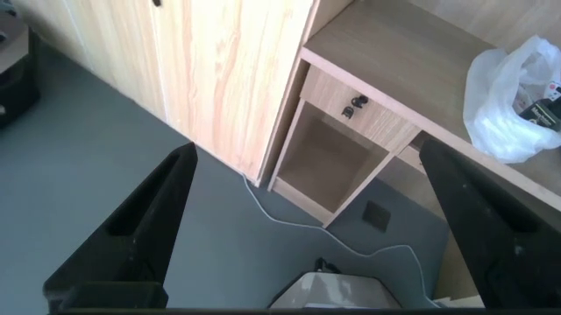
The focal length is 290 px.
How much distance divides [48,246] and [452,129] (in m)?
1.23

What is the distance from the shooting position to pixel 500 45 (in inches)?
33.19

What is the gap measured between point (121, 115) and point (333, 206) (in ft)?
3.29

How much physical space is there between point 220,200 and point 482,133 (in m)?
0.90

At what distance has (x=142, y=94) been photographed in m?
1.16

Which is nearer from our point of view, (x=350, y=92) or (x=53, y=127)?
(x=350, y=92)

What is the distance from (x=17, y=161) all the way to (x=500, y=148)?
150.2 centimetres

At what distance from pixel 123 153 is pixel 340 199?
901 mm

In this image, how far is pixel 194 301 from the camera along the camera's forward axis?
95.3 centimetres

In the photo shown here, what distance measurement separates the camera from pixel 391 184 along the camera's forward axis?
136.1cm

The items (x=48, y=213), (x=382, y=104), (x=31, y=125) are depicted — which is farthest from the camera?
(x=31, y=125)

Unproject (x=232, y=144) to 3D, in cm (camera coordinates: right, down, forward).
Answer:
(-16.7, -6.7, 106.1)

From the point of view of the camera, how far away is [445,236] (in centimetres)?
128.6

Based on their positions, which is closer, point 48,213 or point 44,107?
point 48,213

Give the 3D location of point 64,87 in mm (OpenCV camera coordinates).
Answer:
(-963, -340, 1296)

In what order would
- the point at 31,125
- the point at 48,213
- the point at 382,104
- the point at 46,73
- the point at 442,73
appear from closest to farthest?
the point at 382,104 < the point at 442,73 < the point at 48,213 < the point at 31,125 < the point at 46,73

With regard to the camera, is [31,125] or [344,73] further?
[31,125]

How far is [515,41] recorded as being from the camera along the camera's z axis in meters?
0.82

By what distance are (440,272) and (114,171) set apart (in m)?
1.37

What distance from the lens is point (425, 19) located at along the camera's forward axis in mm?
859

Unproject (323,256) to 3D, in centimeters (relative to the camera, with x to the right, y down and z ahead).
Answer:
(17.8, 36.7, 112.2)

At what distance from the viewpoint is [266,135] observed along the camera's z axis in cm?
92.4

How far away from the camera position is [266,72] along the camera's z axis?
751 millimetres
